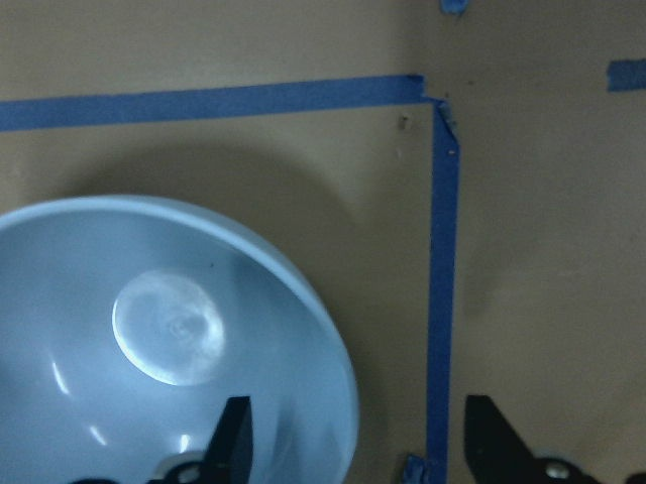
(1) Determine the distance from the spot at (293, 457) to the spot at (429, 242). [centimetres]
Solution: 9.6 cm.
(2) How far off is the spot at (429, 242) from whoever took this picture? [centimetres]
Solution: 18.2 cm.
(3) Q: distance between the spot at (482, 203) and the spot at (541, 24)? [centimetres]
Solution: 6.4 cm.
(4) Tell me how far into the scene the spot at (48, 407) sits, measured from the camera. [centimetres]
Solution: 18.0 cm.
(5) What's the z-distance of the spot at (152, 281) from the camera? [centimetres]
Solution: 17.9 cm.
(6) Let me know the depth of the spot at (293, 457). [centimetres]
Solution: 17.4 cm.
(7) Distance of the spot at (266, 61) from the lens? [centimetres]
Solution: 16.0 cm.
